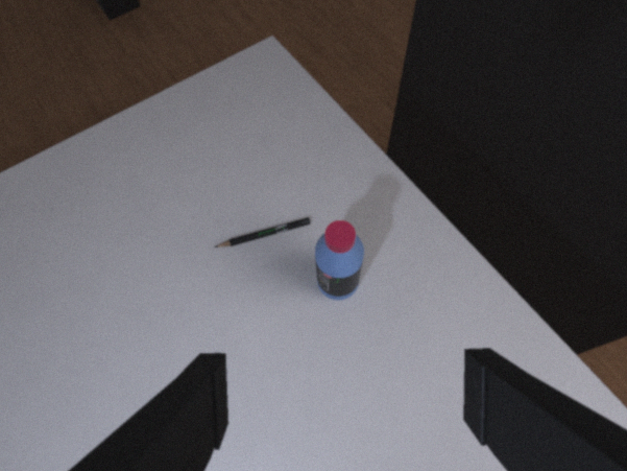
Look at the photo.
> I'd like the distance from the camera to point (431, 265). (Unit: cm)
54.0 cm
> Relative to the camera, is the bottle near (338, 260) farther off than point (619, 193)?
No
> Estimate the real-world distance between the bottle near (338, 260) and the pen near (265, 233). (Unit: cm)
15.5 cm
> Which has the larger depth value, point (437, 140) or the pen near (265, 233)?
Point (437, 140)
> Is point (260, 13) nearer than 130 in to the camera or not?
Yes
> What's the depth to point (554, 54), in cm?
70.1 cm
